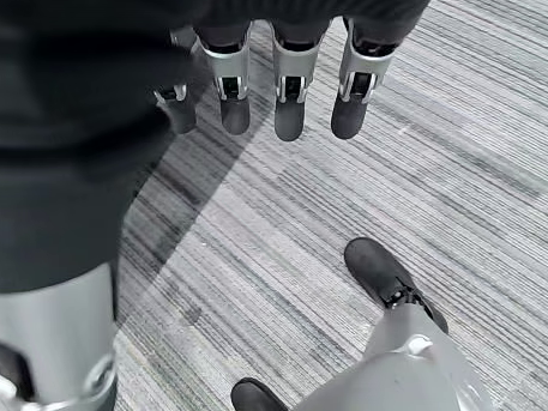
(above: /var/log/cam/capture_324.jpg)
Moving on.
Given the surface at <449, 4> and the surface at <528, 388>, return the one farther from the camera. The surface at <449, 4> is further away.
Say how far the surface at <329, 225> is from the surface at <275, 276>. I get 122 mm.
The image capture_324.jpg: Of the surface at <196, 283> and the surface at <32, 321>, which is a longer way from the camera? That would be the surface at <196, 283>.
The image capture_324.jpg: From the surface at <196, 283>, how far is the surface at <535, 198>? Approximately 535 mm.
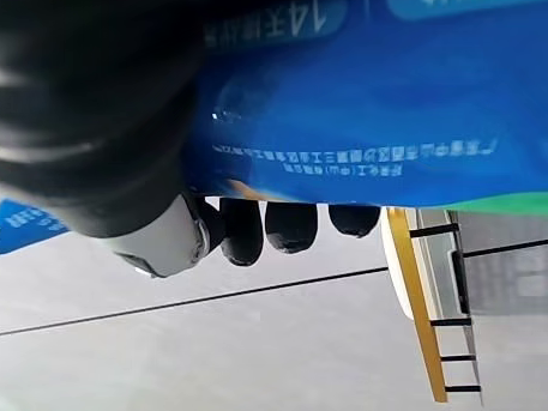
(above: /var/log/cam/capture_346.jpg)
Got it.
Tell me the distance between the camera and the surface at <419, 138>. Maybe 73 mm.
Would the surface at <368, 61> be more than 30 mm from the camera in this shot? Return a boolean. true
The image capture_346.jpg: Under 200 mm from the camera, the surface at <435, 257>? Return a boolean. false
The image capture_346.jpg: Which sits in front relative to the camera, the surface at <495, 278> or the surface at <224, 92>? The surface at <224, 92> is in front.
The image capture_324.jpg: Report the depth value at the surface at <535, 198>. Roughly 541 mm from the viewpoint.
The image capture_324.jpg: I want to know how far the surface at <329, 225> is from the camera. It's roughly 614 mm from the lens.
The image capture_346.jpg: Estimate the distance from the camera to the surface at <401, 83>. 70 mm, roughly.
